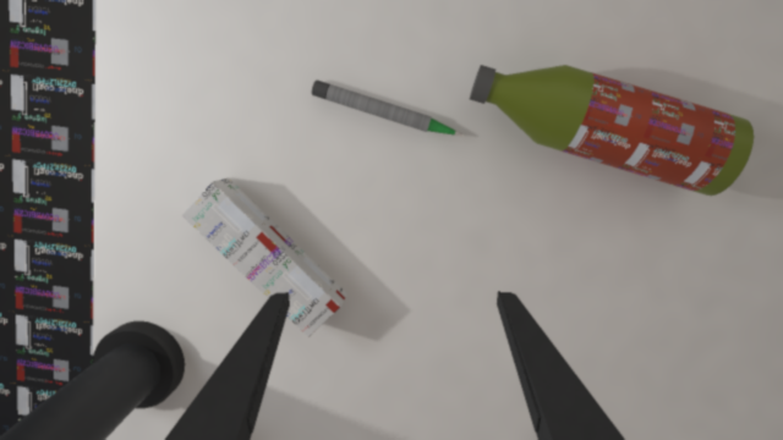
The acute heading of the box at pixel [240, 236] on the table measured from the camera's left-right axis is 45°.
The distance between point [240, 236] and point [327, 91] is 6in.
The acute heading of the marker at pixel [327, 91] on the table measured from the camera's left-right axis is 18°.
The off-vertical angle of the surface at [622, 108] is 73°.
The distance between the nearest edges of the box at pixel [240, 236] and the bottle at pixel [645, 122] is 8in.
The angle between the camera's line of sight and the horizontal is 79°.
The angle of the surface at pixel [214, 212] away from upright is 90°.
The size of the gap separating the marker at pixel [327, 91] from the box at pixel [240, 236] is 5in.
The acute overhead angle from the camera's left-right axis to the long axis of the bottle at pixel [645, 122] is 17°.
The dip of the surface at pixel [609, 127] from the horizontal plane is 12°.
